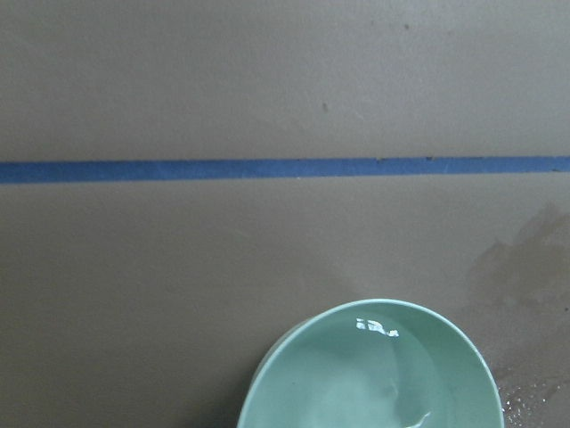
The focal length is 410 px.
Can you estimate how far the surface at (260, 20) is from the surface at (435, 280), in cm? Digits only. 16.9
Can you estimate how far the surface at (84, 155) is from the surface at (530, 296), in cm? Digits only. 25.5
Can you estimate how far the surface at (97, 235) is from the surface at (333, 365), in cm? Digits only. 13.0
